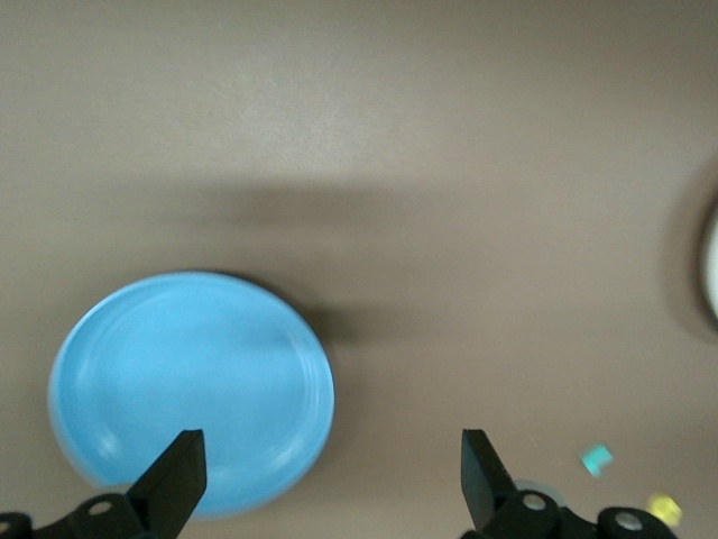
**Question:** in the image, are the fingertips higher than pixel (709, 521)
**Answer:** yes

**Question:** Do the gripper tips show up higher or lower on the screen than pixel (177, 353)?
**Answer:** lower

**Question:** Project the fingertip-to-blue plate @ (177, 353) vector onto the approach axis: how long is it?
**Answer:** 16.3 centimeters

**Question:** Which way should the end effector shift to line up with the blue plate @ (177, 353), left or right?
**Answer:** left

